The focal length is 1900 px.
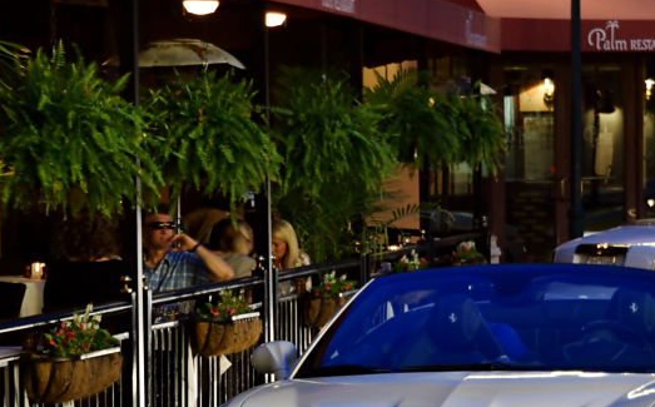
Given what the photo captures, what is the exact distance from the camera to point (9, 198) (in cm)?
964

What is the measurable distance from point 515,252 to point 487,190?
3.26 m

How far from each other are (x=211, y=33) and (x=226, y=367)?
28.5 feet

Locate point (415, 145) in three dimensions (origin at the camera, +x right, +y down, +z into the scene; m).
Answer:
(0.75, -0.49, 16.22)

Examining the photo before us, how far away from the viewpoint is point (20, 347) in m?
9.15

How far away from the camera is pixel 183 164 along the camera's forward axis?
1100cm

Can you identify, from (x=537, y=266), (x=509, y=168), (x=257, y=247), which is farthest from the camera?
(x=509, y=168)

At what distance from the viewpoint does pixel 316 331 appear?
13807 millimetres

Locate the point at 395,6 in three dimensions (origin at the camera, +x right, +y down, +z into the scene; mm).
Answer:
(573, -1656, 16155)

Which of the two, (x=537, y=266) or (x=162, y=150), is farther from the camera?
(x=162, y=150)

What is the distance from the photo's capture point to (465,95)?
18.0 m

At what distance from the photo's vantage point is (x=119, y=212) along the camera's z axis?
33.8ft

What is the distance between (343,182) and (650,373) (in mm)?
7716

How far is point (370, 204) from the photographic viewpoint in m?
15.4

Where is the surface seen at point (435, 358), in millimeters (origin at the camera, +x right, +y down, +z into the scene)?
(426, 614, 7505)

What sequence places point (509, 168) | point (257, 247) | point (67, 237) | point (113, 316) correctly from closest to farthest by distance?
point (113, 316), point (67, 237), point (257, 247), point (509, 168)

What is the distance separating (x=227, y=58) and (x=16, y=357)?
17.3 feet

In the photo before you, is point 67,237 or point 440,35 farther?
point 440,35

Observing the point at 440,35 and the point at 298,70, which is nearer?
the point at 298,70

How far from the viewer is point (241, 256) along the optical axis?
12999 mm

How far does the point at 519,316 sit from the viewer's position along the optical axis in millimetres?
7768

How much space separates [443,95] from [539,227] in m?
10.2

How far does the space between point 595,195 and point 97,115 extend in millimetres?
18132
